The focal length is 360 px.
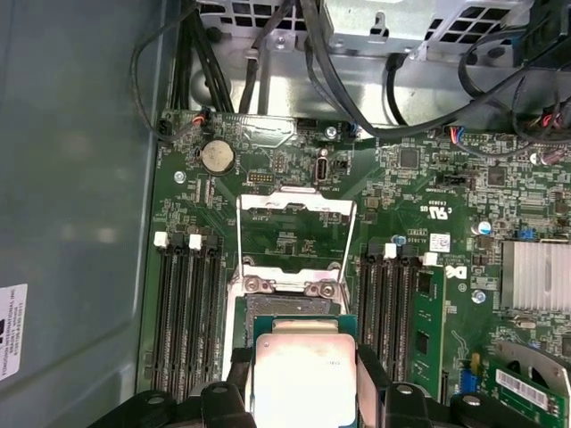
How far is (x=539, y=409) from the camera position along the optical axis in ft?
0.538

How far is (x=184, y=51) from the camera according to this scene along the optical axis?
24.4 cm

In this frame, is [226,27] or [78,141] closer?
[78,141]

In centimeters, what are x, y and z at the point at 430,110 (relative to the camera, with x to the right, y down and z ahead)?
(10.2, -7.5, 24.5)

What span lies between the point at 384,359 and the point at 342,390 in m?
0.083

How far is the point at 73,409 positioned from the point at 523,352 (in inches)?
8.61

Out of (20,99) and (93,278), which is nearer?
(20,99)

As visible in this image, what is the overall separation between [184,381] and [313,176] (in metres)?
0.150

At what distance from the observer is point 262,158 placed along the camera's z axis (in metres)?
0.228

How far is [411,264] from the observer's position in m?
0.218

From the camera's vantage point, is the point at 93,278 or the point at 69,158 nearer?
the point at 69,158

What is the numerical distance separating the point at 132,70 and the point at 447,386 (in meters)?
0.259

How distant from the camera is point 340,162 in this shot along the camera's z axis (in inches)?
8.79

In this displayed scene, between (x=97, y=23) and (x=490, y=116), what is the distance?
243 millimetres

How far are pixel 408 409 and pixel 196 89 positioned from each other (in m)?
0.227

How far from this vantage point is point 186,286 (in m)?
0.218

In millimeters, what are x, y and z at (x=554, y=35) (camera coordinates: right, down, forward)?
(126, -85, 163)

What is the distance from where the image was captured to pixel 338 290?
21.9 cm

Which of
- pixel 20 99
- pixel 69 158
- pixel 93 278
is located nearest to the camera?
pixel 20 99

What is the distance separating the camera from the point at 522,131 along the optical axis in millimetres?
229

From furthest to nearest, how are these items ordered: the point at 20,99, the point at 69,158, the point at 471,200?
the point at 471,200 → the point at 69,158 → the point at 20,99

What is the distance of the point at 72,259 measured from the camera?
0.480ft

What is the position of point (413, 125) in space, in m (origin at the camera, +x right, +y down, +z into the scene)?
(0.090, -0.064, 0.243)
